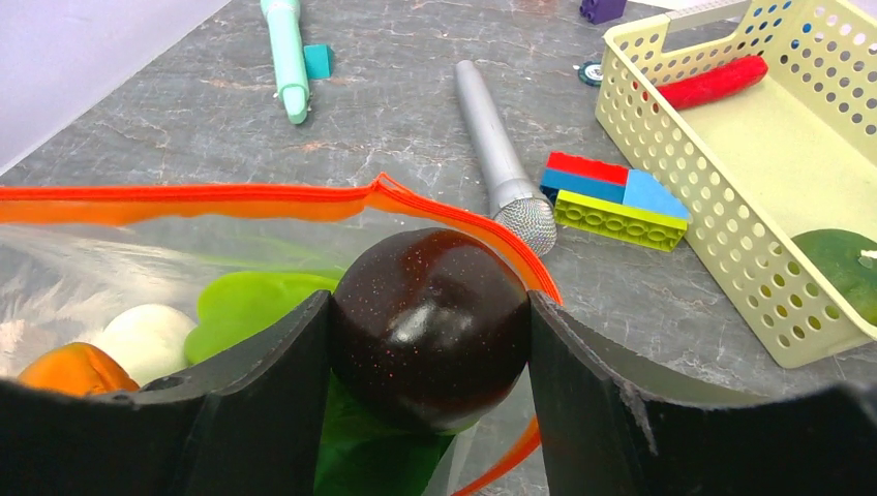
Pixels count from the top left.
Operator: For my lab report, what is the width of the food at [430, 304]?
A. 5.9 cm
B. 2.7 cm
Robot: A. 5.9 cm
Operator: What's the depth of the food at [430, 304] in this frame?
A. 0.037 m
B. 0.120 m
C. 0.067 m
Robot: B. 0.120 m
